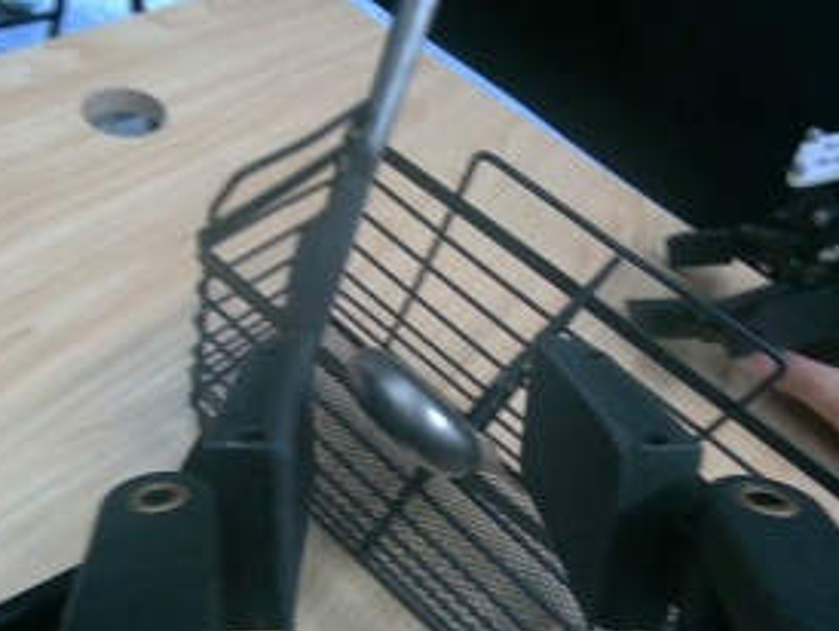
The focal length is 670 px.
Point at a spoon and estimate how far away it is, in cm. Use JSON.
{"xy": [411, 415], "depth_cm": 17.3}
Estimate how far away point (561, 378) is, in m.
0.09
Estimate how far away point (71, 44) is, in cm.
44.1
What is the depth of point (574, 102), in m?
1.32
